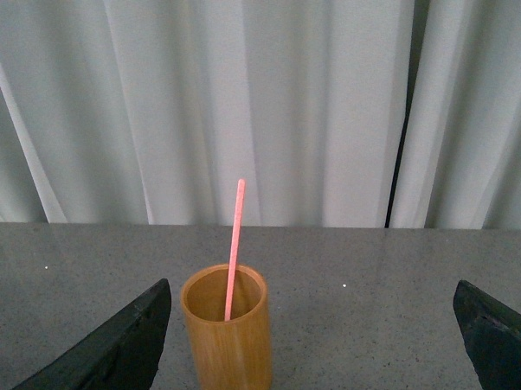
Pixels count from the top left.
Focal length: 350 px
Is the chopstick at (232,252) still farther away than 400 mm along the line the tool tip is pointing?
no

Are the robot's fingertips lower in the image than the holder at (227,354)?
No.

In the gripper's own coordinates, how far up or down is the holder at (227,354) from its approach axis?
The TCP, moving up or down in the gripper's own frame to center on the holder at (227,354), needs to go 19.1 cm down.

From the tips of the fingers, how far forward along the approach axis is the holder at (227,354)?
The holder at (227,354): 12.2 cm.

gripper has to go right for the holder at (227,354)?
no

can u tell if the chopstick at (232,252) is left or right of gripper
Left!

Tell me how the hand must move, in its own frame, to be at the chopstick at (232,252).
You'd move 5.3 cm to the left, 13.8 cm down and 20.2 cm forward.

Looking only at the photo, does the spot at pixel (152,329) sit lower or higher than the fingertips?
The spot at pixel (152,329) is lower in the photo.

